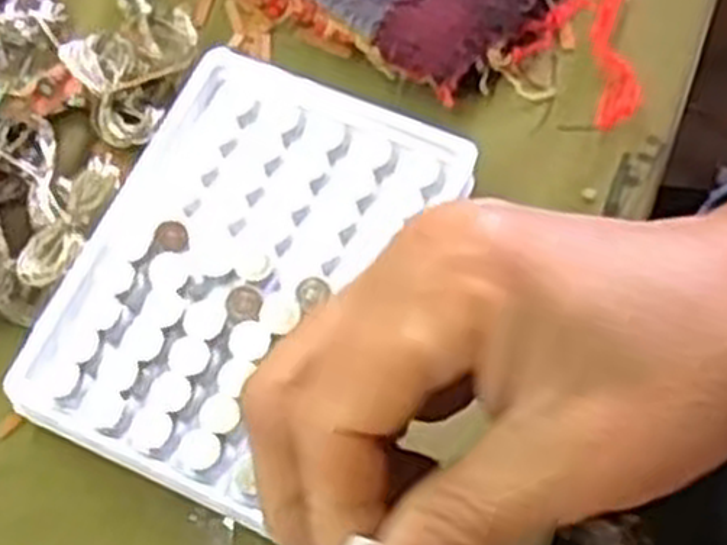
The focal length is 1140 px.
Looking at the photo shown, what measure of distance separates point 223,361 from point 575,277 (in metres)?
0.129

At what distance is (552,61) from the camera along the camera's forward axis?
38.4 cm

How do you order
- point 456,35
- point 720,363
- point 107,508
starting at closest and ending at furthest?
point 720,363 → point 107,508 → point 456,35

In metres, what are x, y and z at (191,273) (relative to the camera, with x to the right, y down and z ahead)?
(-0.051, 0.000, 0.338)

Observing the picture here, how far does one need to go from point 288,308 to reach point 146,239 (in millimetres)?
50

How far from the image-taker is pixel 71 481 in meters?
0.335

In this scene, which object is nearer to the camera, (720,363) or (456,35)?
(720,363)

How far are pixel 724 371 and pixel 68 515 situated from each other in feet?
0.640

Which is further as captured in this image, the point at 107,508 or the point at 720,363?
the point at 107,508

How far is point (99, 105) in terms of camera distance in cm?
38.4

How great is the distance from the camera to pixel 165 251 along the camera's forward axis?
13.28 inches

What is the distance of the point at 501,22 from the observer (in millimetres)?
376

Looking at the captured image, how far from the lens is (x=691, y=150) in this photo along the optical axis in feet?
4.068

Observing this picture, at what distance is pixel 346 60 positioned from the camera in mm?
390

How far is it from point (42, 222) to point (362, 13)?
125mm

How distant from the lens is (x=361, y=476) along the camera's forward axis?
0.225 metres

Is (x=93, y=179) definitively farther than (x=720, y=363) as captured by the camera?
Yes

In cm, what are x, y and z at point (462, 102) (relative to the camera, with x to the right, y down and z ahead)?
(3.2, -5.5, 37.9)

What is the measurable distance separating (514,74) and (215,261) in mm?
118

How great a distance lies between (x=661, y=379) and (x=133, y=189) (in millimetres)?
188

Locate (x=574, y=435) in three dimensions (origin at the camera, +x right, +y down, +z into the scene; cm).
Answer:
(4.0, 3.1, 22.0)

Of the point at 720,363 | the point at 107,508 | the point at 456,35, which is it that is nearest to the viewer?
the point at 720,363

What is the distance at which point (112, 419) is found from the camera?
31.8cm
